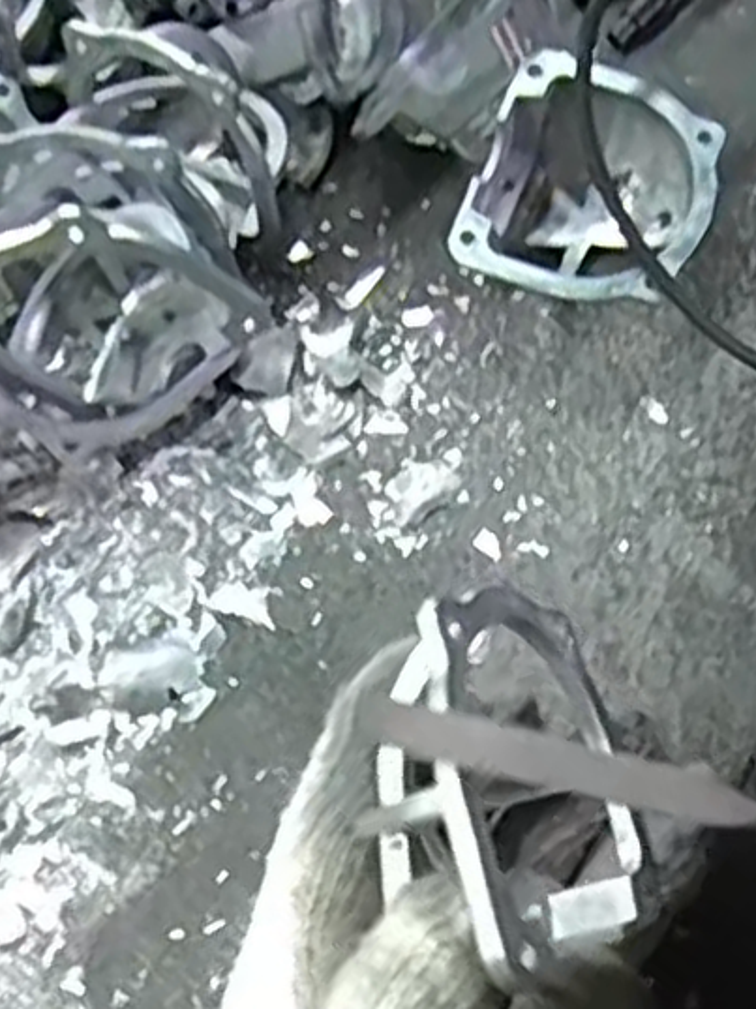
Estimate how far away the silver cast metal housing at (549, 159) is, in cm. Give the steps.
Edge pixels: (640, 77), (552, 298)
Physical span: about 8.1 cm
Span in the image = sqrt((640 - 552)^2 + (298 - 77)^2) = 238 px
Focal length: about 1210 px
Distance = focal length * physical span / span in the image = 1210 * 8.1 / 238 = 41.2 cm
